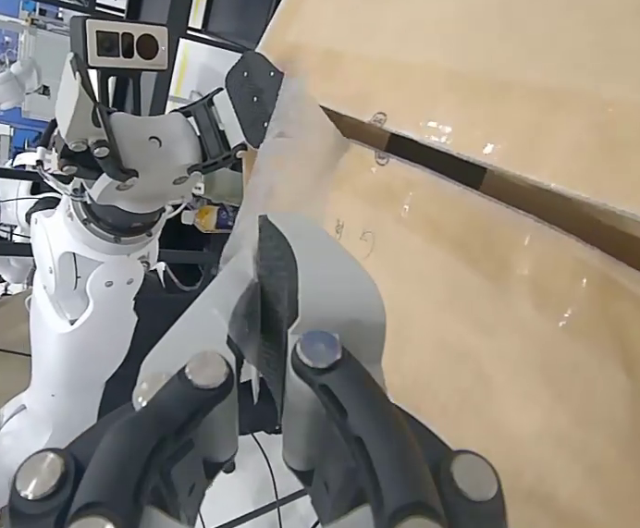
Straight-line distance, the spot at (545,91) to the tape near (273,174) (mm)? roughly 163 millimetres
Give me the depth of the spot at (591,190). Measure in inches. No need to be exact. roughly 5 inches
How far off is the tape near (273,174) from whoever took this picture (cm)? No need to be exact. roughly 28 centimetres
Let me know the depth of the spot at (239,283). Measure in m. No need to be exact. roughly 0.11 metres
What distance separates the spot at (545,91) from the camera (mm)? roughly 153 millimetres
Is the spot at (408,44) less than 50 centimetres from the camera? yes
